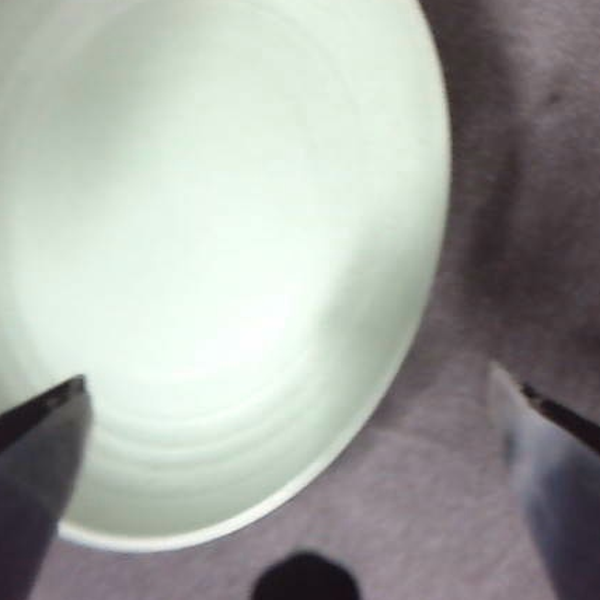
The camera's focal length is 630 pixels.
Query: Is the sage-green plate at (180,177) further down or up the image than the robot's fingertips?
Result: up
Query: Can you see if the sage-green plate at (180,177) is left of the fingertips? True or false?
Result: true
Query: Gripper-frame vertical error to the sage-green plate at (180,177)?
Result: 27 mm up
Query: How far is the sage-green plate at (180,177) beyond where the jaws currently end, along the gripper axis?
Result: 86 mm
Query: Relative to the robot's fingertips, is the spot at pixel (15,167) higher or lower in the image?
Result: higher
